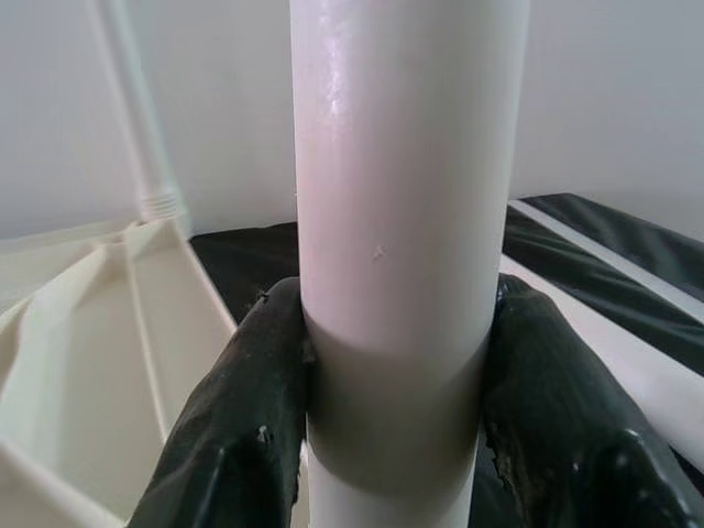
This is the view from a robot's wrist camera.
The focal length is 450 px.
Prompt: What's the distance from my viewpoint to the table leg seen at (x=396, y=252)? I need it in cm. Return JSON.
Response: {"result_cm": 6.4}

Prompt: Could you estimate how far the surface at (x=517, y=492) is from the camera? I need it in cm. Return JSON.
Response: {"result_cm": 6.1}

Prompt: Out of the surface at (x=131, y=105) and the surface at (x=199, y=389), which one is the farther away? Return JSON.
Response: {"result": "surface at (x=131, y=105)"}

